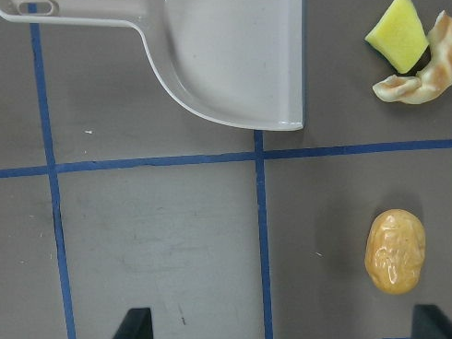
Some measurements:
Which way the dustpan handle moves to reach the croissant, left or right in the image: right.
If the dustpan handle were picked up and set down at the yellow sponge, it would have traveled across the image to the right.
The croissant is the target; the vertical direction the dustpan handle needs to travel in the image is down.
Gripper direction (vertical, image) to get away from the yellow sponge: down.
